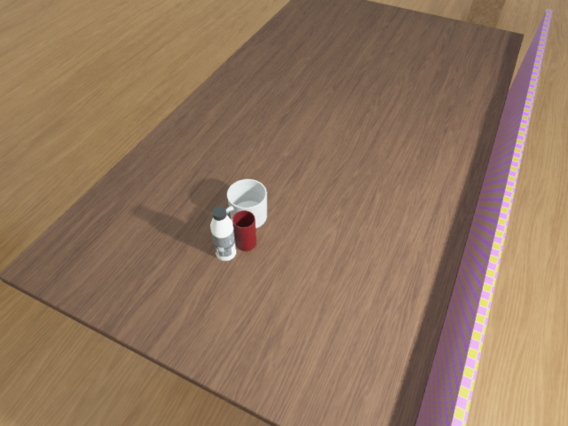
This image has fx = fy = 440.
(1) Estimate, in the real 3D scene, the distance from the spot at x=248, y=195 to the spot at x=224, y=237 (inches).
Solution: 8
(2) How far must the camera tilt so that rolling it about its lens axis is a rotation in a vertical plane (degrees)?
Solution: 50
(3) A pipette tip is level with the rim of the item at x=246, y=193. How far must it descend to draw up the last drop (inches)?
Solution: 3
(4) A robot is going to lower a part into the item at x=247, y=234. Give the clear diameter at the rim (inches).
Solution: 2
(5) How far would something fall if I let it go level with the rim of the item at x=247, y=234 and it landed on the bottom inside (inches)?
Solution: 4
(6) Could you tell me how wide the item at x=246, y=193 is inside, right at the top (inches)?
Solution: 4
